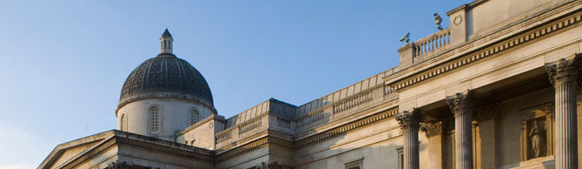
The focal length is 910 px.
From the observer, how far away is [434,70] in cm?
3400

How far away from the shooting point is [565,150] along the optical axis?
28531 mm

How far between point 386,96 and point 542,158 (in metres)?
9.65

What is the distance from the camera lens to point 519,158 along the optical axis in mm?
32281

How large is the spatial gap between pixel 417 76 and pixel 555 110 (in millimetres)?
6420

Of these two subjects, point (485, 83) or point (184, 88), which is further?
point (184, 88)

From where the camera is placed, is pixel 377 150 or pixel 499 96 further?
pixel 377 150

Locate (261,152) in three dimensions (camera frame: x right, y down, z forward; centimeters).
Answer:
(-142, 328, 4422)

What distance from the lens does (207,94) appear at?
204 ft

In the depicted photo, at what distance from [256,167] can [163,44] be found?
23262 millimetres

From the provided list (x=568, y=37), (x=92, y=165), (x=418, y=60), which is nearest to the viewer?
(x=568, y=37)

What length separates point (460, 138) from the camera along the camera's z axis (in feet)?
107

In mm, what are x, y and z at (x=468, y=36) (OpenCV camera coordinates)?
(6489, -1761, 33188)

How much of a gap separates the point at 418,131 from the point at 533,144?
4.88 meters

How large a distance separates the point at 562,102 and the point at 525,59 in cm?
213

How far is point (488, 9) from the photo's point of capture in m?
32.8

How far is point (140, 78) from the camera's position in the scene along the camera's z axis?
60.7m

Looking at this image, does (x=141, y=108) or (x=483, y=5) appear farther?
(x=141, y=108)

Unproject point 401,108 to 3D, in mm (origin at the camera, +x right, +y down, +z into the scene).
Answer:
(4339, 936, 35594)

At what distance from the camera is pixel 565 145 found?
1125 inches

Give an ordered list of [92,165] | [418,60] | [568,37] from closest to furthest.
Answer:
[568,37] < [418,60] < [92,165]

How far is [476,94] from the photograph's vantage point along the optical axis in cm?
3272

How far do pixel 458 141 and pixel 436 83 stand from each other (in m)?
2.67
